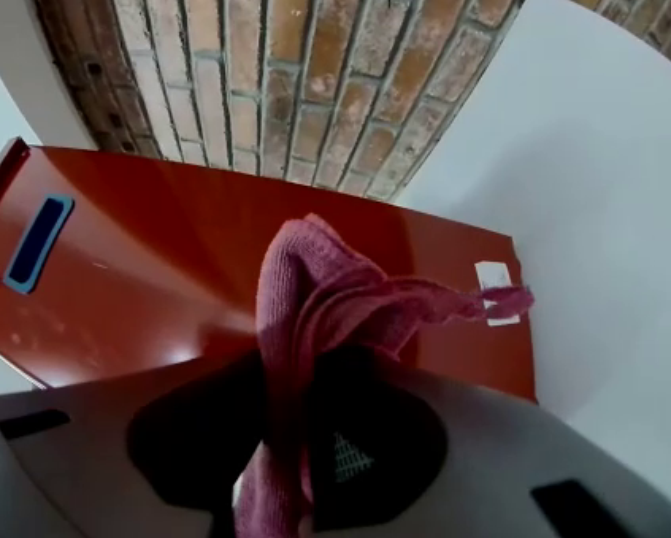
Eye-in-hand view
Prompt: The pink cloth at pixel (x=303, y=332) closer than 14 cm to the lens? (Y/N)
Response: Y

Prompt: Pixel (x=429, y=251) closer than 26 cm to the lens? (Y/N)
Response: Y

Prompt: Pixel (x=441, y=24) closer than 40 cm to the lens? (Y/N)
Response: Y

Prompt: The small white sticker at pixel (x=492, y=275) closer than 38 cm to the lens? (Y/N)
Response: Y

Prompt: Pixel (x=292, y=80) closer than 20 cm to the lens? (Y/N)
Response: N

